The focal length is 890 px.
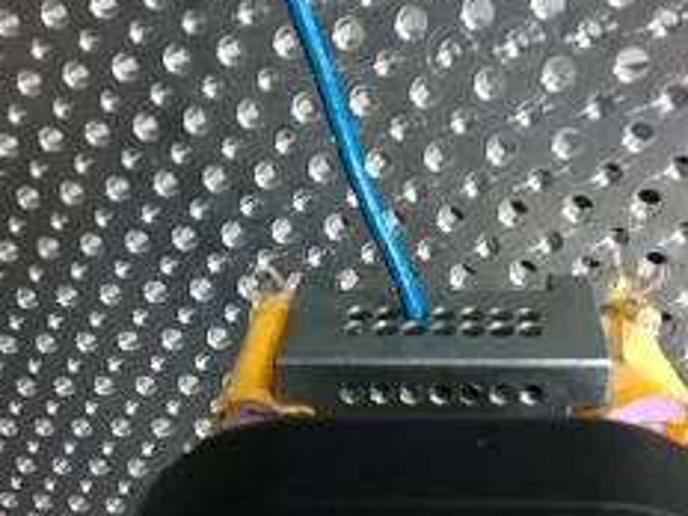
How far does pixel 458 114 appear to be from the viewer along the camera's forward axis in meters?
0.261

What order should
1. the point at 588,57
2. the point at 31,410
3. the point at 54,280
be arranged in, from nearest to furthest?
the point at 588,57, the point at 54,280, the point at 31,410

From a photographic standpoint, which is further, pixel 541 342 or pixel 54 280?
pixel 54 280

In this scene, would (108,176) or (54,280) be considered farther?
(54,280)

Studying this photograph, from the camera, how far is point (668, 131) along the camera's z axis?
9.38 inches

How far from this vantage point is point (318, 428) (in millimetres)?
86

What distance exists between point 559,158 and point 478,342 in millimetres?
155

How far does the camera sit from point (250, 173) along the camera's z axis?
0.298 m

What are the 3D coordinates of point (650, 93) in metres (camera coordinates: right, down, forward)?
(0.083, -0.045, 0.236)

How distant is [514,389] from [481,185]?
6.55 inches

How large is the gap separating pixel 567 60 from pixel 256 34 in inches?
3.74

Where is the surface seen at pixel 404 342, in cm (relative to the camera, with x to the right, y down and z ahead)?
(0.8, 1.1, 11.3)

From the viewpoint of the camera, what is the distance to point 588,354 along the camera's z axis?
0.107 m

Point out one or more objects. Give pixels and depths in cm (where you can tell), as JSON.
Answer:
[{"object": "blue cable", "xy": [339, 131]}, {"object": "grey connector", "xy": [437, 372], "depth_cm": 10.9}]

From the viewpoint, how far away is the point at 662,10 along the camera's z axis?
0.226m

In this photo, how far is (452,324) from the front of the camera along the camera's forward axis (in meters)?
0.115

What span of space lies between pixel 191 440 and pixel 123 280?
0.073m

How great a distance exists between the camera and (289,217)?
300 mm
